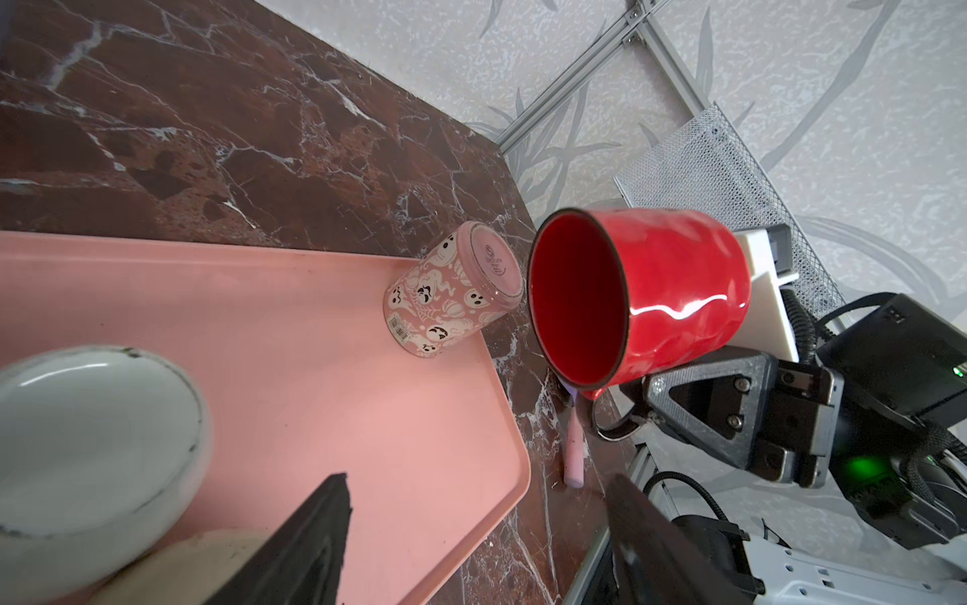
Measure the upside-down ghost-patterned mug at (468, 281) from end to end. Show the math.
Physical span ≈ 14.0 cm
Edge pixels: (396, 340), (510, 248)
Span in pixels = √((510 - 396)² + (340 - 248)²) = 146 px
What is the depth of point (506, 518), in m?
0.35
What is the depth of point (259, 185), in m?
0.30
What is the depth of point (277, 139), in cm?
33.4
